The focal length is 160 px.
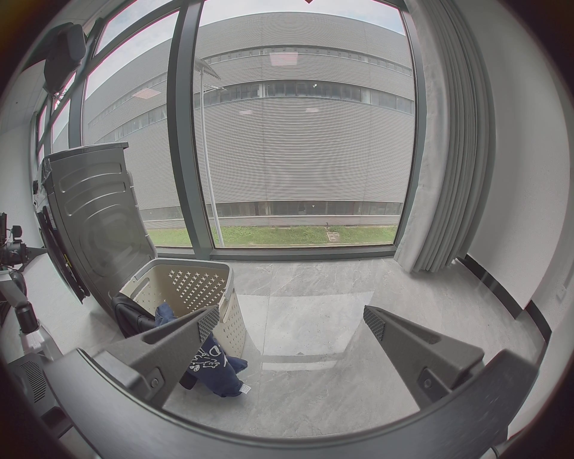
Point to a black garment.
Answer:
[128, 313]

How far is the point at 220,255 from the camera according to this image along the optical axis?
41.83 inches

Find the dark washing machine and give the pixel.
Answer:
[96, 209]

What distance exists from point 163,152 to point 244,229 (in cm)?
77.0

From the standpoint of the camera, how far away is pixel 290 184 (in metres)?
0.931

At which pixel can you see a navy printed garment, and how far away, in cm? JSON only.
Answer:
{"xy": [212, 359], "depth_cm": 27.1}

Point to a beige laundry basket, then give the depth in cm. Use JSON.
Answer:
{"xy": [180, 283], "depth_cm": 53.9}

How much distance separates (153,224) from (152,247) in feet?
1.804

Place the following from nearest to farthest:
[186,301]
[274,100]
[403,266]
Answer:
[186,301]
[274,100]
[403,266]

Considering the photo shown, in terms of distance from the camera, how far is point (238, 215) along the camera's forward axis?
1016 mm

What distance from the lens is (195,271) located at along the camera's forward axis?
0.509m

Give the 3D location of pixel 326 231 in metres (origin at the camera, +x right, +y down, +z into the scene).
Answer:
(0.273, 0.014, 1.076)

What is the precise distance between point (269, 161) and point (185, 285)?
768mm

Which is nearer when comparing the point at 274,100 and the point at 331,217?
the point at 274,100

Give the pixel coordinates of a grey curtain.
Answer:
(443,167)

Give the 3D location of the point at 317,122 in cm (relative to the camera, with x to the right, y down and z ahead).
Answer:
(17.2, -60.6, 76.9)

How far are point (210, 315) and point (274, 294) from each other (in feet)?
2.515

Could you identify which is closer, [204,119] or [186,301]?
[186,301]

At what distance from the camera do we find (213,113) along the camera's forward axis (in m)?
0.729

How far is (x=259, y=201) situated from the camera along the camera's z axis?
0.978 m

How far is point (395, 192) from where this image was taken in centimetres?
94.6

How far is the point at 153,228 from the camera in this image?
1040mm
